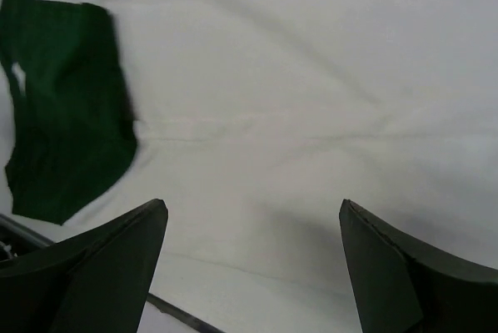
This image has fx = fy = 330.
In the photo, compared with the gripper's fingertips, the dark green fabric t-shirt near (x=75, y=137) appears higher.
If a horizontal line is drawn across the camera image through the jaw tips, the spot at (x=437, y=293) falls below it.
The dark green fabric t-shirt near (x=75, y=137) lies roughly 30.5 centimetres from the fingertips.
